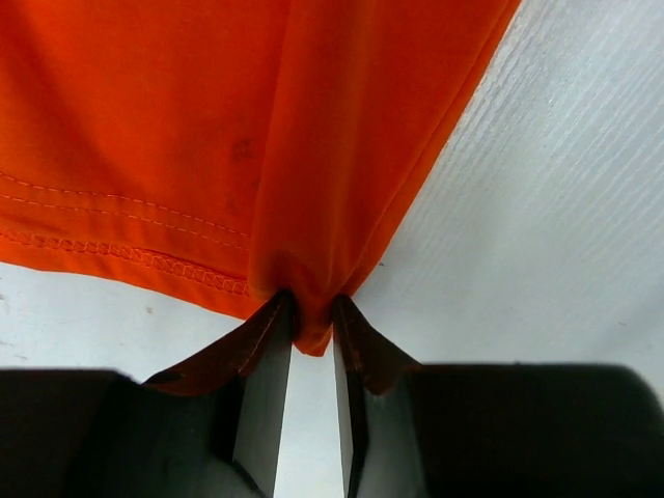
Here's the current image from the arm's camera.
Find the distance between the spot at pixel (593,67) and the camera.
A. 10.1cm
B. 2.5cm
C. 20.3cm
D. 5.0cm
A.
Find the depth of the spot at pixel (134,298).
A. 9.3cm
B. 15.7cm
B.
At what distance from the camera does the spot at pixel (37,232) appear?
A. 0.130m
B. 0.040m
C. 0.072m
A.
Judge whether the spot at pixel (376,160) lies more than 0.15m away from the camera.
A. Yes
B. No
B.
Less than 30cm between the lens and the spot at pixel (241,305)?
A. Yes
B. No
A.
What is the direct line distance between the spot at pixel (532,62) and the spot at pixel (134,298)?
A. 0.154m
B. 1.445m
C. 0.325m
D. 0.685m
A.
